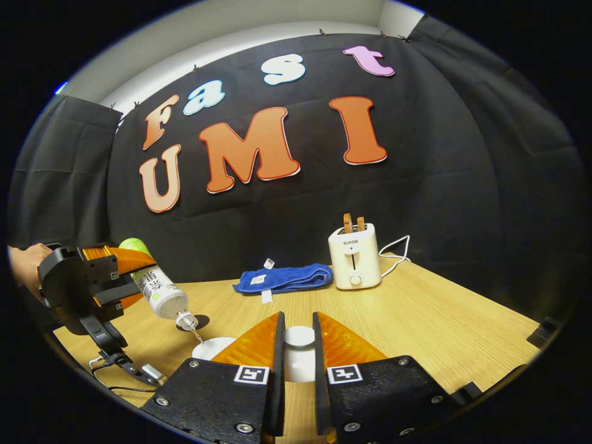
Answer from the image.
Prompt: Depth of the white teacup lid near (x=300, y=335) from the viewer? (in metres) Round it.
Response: 0.11 metres

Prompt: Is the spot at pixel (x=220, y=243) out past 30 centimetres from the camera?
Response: yes

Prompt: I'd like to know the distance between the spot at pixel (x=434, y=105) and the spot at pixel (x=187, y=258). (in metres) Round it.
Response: 1.20 metres

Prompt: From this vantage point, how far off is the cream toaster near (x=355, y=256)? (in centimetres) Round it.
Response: 41 centimetres

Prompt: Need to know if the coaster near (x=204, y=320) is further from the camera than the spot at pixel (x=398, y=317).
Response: yes

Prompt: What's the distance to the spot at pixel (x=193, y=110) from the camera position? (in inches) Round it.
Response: 26 inches

